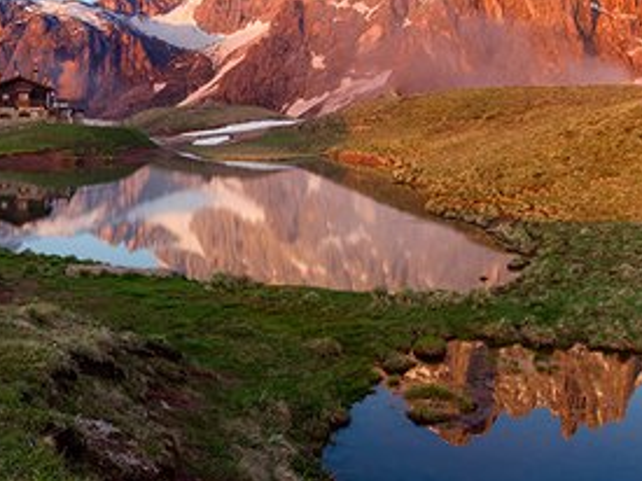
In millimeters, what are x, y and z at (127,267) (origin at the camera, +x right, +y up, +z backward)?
(-9387, -1335, -47431)

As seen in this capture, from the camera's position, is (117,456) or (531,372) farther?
(531,372)

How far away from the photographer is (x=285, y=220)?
70.6 meters

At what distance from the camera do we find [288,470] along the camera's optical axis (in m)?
20.0

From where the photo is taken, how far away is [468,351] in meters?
31.4

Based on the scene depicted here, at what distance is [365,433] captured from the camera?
24832mm

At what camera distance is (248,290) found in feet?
133

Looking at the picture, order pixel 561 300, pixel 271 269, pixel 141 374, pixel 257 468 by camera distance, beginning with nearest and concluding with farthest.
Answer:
1. pixel 257 468
2. pixel 141 374
3. pixel 561 300
4. pixel 271 269

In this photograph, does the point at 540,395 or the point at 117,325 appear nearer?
the point at 540,395

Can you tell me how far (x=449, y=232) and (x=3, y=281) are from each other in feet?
103

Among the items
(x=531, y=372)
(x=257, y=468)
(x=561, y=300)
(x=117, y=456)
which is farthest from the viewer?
(x=561, y=300)

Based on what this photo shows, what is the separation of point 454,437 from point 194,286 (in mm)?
19826

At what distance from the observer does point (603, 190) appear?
67.4 m

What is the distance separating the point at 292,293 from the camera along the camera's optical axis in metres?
40.1

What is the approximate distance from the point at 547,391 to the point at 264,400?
8948 mm

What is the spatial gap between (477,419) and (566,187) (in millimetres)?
50161

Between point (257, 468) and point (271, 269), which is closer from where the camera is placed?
point (257, 468)

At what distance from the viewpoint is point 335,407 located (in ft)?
86.1

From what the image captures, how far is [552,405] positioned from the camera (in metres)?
25.9

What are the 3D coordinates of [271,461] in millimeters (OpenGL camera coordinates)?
(-959, -5113, -20643)

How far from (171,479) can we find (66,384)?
4009 mm

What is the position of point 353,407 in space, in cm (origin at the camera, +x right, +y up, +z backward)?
(115, -518, -2683)

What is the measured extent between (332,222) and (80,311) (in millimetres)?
35554
